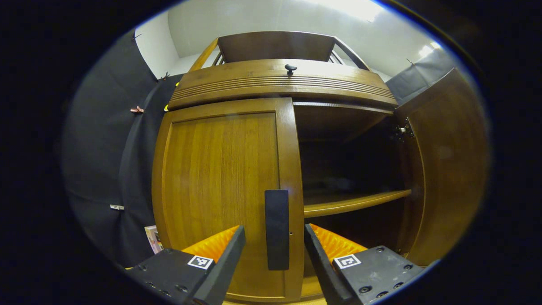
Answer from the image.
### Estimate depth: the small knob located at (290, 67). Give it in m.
Roughly 0.255 metres.

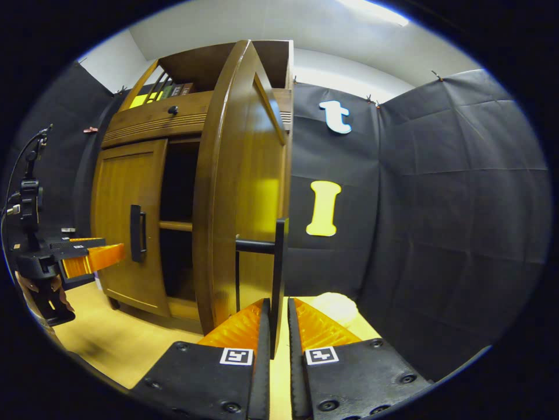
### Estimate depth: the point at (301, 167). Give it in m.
Roughly 0.947 metres.

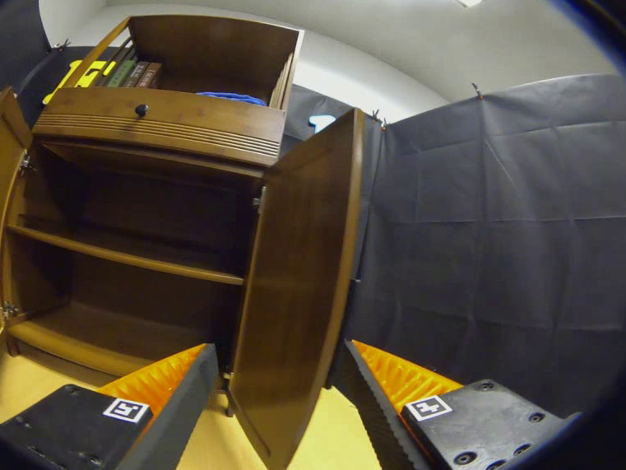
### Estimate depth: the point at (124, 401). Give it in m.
Roughly 0.058 metres.

